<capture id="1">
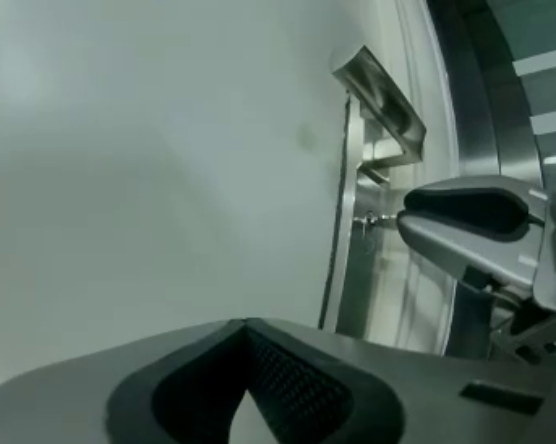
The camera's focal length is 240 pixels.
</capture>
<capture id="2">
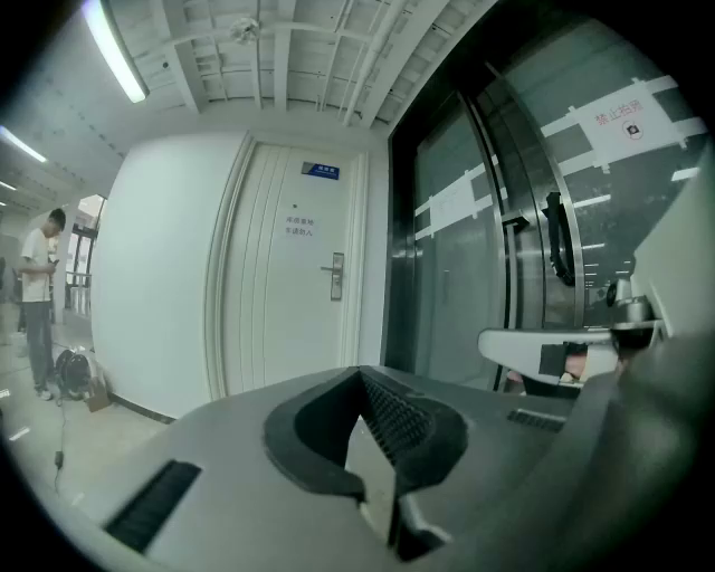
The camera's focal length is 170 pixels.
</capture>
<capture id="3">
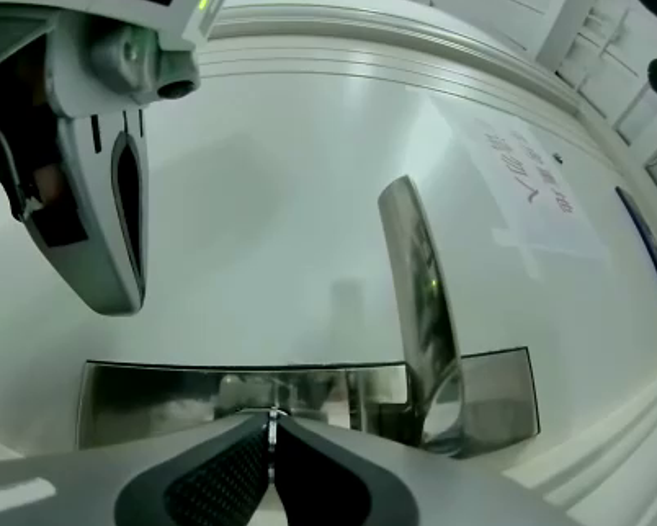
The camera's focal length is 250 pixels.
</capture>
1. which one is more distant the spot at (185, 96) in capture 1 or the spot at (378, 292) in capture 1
spot at (378, 292) in capture 1
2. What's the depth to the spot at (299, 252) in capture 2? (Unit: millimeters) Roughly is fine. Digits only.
1124
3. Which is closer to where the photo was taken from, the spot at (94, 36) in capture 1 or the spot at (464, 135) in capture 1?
spot at (94, 36) in capture 1
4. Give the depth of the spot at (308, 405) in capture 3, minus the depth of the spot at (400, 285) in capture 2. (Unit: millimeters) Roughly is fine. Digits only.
-1076
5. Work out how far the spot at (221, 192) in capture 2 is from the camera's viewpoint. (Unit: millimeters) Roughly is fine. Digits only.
911
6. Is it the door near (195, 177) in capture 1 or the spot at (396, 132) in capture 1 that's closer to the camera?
door near (195, 177) in capture 1
